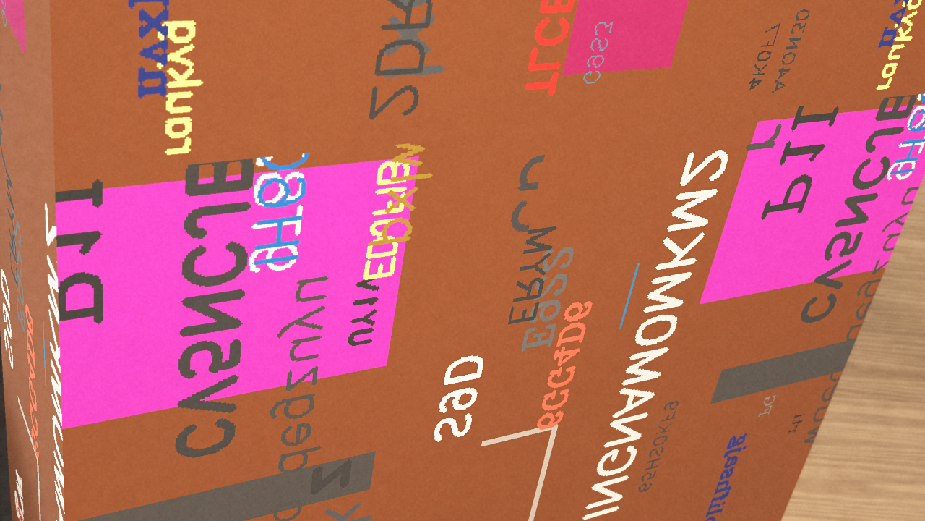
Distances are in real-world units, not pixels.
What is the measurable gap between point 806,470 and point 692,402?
123.6 cm

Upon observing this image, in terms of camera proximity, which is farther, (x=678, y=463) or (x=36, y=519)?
(x=678, y=463)

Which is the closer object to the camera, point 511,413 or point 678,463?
point 511,413

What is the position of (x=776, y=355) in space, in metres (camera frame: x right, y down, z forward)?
(0.071, 0.021, 0.263)

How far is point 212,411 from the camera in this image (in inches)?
7.54

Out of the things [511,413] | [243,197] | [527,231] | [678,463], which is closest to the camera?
[243,197]

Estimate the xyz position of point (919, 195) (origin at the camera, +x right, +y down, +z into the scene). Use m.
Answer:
(0.842, -0.120, 2.146)

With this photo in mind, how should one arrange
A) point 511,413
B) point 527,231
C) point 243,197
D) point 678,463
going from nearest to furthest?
point 243,197, point 527,231, point 511,413, point 678,463

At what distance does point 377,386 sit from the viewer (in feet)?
0.679

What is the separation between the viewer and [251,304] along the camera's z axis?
0.602 feet

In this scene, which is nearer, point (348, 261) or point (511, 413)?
point (348, 261)

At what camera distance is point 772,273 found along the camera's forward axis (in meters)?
0.246

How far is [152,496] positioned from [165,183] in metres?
0.060

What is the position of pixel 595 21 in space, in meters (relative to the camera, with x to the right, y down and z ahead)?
(0.021, -0.038, 0.186)

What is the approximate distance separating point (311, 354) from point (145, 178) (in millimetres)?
46

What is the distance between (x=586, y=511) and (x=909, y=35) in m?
0.121

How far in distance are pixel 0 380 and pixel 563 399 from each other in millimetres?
141

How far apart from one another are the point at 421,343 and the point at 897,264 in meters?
1.842

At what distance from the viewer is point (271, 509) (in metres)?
0.211

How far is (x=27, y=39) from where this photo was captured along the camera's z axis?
16.0 centimetres

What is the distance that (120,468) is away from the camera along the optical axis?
0.189 metres

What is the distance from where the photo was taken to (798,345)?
0.871 ft

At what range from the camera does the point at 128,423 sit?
18.4 centimetres
